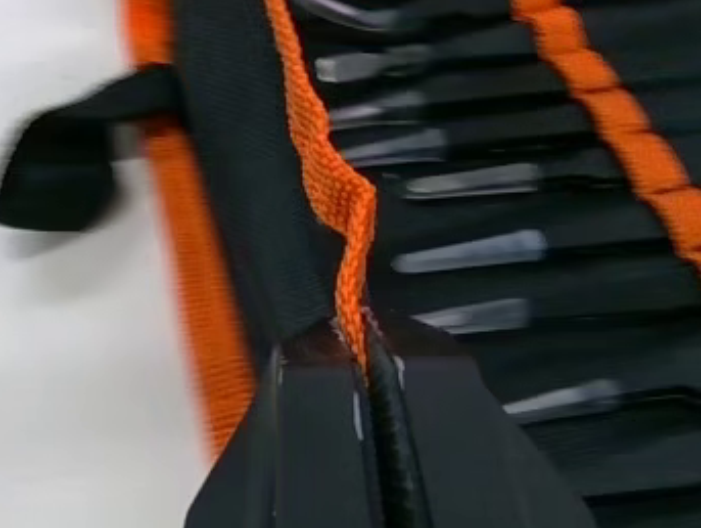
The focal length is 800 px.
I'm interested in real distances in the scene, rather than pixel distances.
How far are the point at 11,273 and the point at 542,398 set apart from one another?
100 mm

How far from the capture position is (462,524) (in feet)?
0.201

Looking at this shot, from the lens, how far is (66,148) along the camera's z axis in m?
0.159

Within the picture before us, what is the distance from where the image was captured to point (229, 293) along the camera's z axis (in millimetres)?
150

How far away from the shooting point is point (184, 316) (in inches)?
5.74

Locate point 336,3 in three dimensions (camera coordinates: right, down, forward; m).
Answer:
(-0.004, -0.062, 0.193)

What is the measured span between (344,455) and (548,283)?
0.096m

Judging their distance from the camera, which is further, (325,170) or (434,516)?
(325,170)

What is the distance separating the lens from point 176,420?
0.131 metres

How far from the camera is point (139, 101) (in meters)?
0.168

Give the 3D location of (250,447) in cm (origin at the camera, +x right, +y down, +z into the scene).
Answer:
(-0.9, 1.6, 7.0)

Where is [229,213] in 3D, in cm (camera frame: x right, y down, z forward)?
(-2.4, -1.0, 15.6)

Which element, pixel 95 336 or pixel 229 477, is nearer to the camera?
pixel 229 477

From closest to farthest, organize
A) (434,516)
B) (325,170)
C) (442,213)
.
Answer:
(434,516), (325,170), (442,213)

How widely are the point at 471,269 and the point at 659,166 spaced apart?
0.155 feet

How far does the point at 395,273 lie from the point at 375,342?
2.75 inches

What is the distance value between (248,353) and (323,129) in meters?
0.042

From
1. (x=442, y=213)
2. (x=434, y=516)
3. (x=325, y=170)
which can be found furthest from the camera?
(x=442, y=213)

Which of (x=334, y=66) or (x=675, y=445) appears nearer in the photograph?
(x=675, y=445)

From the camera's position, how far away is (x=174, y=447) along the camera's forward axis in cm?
12.8

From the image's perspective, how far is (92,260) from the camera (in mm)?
150

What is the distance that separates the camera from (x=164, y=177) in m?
0.164

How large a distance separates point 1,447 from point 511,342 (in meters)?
0.090
